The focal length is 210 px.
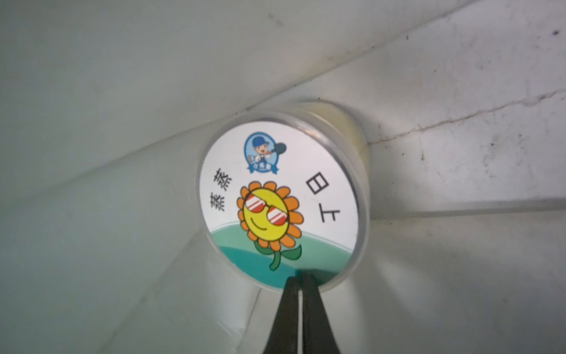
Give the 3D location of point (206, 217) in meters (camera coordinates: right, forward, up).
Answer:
(-0.038, 0.111, -0.019)

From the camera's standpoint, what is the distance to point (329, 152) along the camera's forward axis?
80mm

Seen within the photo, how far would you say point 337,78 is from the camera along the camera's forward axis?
132mm

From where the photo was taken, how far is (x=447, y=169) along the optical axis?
125 mm

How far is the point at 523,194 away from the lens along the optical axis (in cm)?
11.3

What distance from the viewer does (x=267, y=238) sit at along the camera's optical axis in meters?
0.099

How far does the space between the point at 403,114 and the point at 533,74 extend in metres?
0.056

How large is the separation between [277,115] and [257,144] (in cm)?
1.4

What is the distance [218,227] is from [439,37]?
0.481ft

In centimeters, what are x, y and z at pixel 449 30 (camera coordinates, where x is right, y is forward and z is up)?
(8.6, 10.5, 7.0)

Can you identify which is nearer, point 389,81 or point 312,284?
point 312,284

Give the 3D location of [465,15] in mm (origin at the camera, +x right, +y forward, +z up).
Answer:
(90, 100, 74)

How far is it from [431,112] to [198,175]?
133 mm

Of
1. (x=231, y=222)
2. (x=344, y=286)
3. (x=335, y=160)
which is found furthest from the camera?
(x=344, y=286)

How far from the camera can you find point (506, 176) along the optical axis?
4.47 inches

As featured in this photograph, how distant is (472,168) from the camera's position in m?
0.119

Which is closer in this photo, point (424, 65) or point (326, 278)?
point (326, 278)

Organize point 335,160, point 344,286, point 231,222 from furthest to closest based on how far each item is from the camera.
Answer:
point 344,286, point 231,222, point 335,160

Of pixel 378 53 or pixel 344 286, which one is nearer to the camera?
pixel 378 53

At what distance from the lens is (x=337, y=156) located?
0.263ft

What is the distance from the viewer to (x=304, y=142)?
3.24 inches

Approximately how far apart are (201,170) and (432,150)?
132mm

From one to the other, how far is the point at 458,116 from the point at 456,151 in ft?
0.062
